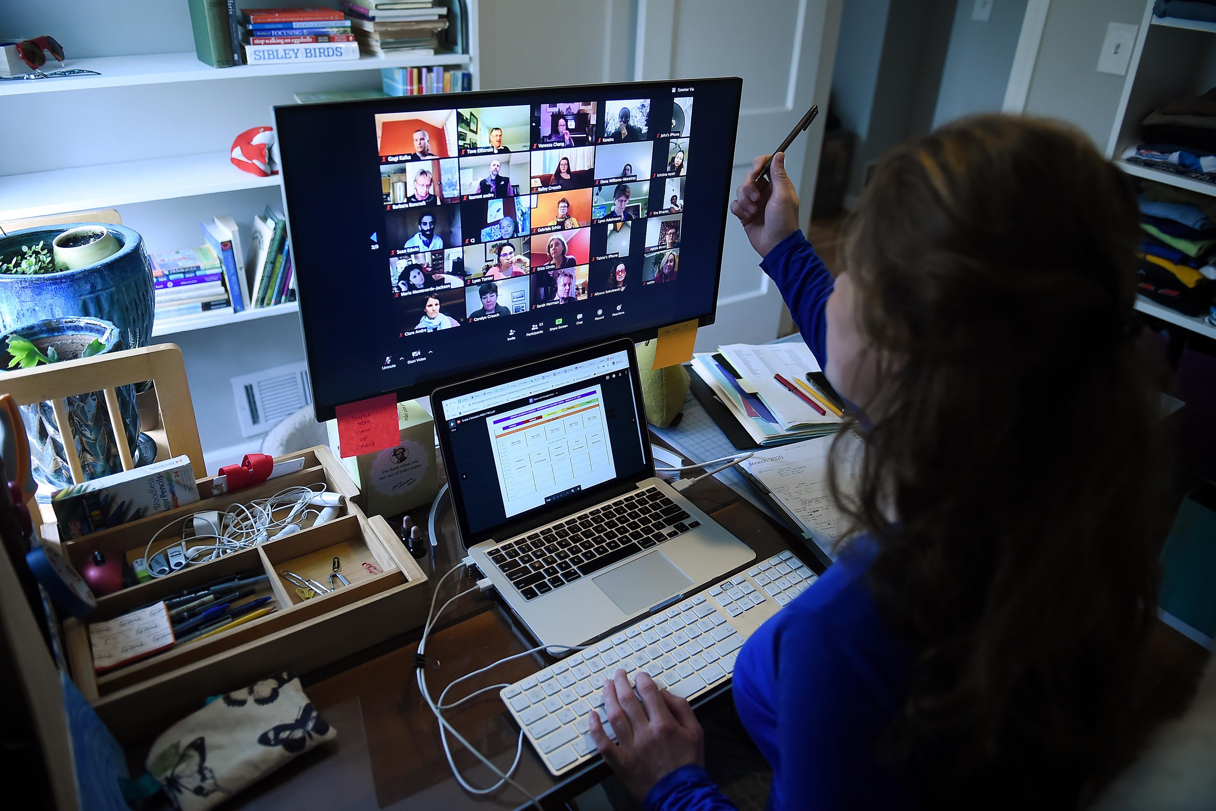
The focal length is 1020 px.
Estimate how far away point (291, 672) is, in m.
1.075
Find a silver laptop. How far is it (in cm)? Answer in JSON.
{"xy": [572, 495], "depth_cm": 130.7}
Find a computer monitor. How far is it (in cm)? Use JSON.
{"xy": [500, 224], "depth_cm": 121.8}
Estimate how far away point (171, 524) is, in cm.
118.6
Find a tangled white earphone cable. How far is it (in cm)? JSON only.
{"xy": [248, 524], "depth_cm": 122.6}
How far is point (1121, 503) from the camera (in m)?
0.839
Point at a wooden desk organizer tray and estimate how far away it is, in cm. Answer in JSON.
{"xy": [266, 636], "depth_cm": 106.3}
